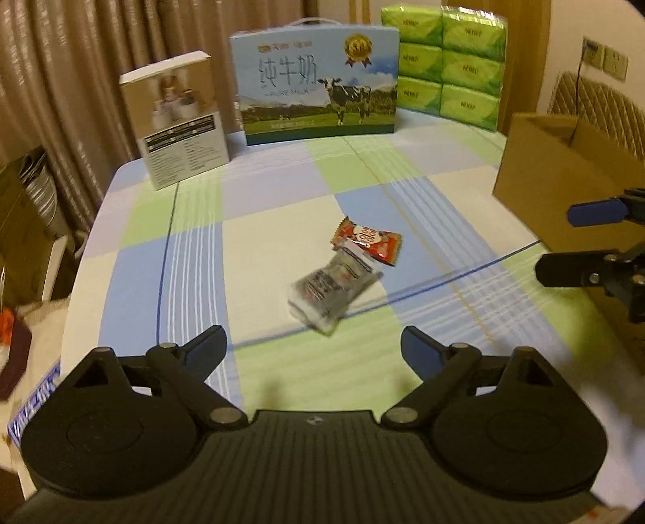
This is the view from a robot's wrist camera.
Guess how far point column 454, row 26 is from the lens.
=> 42.1 centimeters
Guess how far point column 504, row 210 is from the lens.
=> 36.2 centimeters
Guess how far point column 462, row 370 is from the lens.
=> 7.7 centimeters
Guess how far point column 231, row 378 is from the lens.
=> 22.9 centimeters
Guess how far point column 478, row 105 is from the lens.
=> 52.3 centimeters
Guess how far point column 240, row 71 is from the lens.
=> 41.2 centimeters
How far does point column 478, row 105 sit from point column 454, row 26?
=> 18.3 centimeters
Distance of point column 364, row 132 from the lens?
=> 52.0 centimeters
